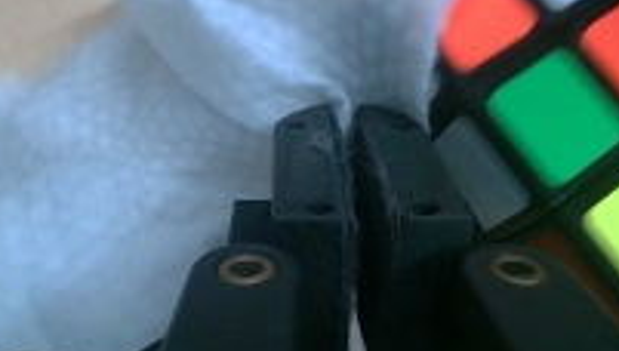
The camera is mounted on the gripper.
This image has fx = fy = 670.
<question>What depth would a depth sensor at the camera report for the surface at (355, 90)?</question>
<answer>Close to 94 millimetres.</answer>
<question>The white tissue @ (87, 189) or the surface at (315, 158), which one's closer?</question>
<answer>I'd say the surface at (315, 158).</answer>
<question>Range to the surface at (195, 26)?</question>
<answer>98 millimetres.</answer>
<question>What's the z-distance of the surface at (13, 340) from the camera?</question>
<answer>Approximately 108 millimetres.</answer>
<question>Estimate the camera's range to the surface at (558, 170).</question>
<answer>It's 86 millimetres away.</answer>
